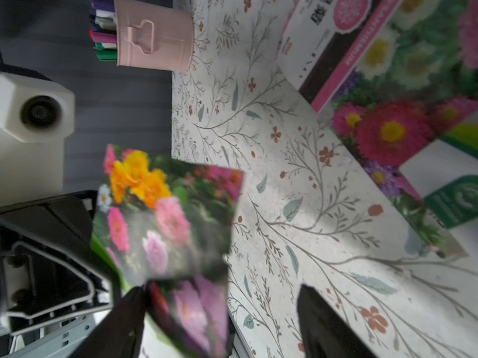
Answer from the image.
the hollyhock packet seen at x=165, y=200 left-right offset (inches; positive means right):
-0.8
